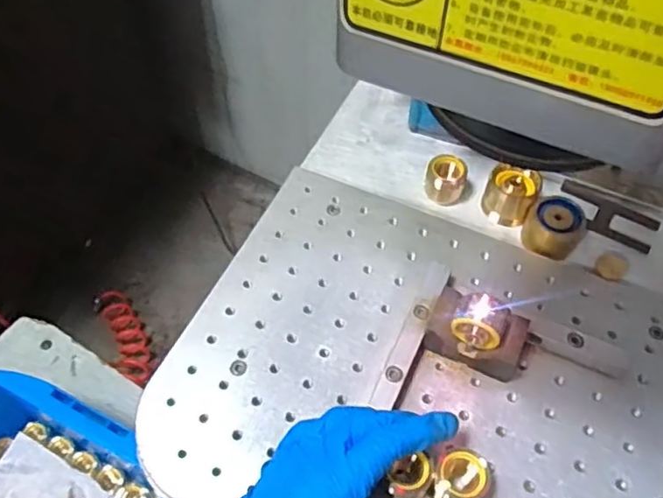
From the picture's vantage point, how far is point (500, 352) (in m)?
0.403

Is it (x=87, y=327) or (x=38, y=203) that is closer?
(x=38, y=203)

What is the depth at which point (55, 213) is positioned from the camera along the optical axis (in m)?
1.098

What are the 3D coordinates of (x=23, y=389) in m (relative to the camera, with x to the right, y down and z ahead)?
(-0.298, 0.136, 0.598)

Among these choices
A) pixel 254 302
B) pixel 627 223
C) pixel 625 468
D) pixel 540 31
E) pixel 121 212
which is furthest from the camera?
pixel 121 212

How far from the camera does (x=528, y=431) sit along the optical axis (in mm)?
396

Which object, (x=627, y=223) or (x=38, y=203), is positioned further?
(x=38, y=203)

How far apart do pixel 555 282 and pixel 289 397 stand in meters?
0.212

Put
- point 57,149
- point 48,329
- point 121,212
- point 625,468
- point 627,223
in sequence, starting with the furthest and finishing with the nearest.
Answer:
point 121,212 → point 57,149 → point 48,329 → point 627,223 → point 625,468

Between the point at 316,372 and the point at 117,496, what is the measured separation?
320 mm

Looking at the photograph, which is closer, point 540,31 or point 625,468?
point 540,31

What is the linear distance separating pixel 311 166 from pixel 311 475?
0.286m

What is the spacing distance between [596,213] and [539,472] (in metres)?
0.219

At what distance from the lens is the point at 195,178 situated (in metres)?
1.331

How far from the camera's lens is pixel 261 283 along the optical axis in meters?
0.453

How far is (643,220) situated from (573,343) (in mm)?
145

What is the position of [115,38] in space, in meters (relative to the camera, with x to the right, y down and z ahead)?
(-0.356, -0.347, 1.024)

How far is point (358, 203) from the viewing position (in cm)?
49.5

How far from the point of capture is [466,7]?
15.2cm

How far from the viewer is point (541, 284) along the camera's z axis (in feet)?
1.501

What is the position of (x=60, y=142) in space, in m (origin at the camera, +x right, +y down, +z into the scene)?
(-0.448, -0.177, 1.026)

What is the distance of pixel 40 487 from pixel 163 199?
78.3 cm

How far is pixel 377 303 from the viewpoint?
17.44 inches
